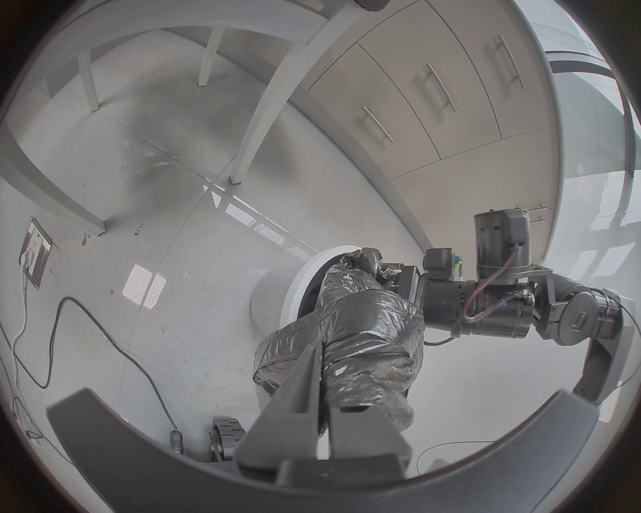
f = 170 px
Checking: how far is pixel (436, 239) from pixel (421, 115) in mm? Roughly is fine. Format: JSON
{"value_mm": 665}
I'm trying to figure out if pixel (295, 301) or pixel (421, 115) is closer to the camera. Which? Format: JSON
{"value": "pixel (295, 301)"}
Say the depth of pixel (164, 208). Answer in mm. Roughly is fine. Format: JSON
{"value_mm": 283}
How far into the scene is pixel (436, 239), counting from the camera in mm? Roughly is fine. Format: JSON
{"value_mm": 840}
